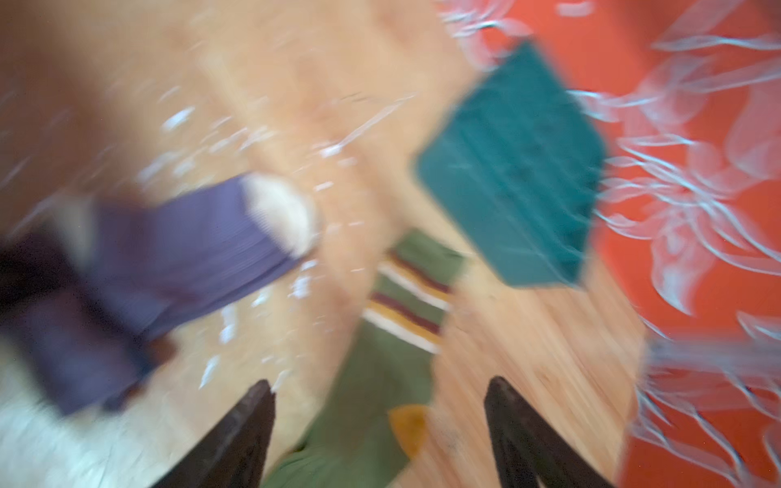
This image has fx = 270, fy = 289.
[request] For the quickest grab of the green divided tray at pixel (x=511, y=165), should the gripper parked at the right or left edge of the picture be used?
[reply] right
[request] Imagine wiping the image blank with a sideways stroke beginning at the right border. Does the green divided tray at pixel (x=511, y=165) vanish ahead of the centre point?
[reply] yes
